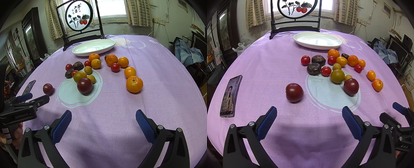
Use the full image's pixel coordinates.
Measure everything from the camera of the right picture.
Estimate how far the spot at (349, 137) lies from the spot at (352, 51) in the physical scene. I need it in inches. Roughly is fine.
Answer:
Roughly 16in in a straight line.
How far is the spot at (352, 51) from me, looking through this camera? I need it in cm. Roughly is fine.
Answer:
Close to 36cm.
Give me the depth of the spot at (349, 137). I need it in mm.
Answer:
I'd say 121mm.
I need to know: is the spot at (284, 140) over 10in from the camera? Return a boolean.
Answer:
false
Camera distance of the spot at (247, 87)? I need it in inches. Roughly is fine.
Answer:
Depth: 7in.
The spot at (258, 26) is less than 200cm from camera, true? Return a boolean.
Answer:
true
